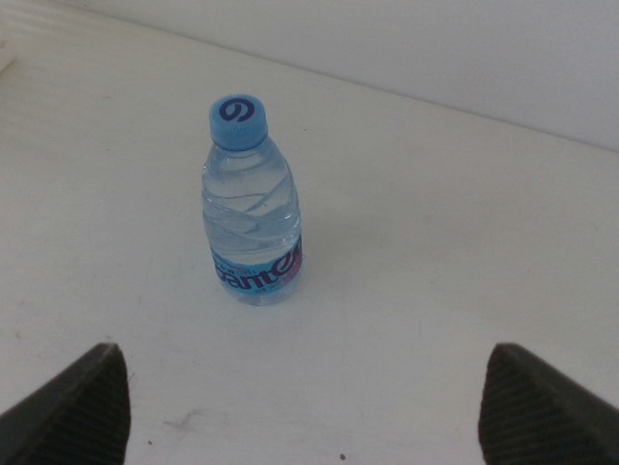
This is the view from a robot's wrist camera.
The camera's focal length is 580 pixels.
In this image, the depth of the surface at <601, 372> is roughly 41.3 centimetres.
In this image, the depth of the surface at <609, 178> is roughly 52.2 centimetres.
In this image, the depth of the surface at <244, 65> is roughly 60.6 centimetres.
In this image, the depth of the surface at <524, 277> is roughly 46.0 centimetres.
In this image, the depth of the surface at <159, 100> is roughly 57.2 centimetres.
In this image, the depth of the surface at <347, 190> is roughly 51.1 centimetres.
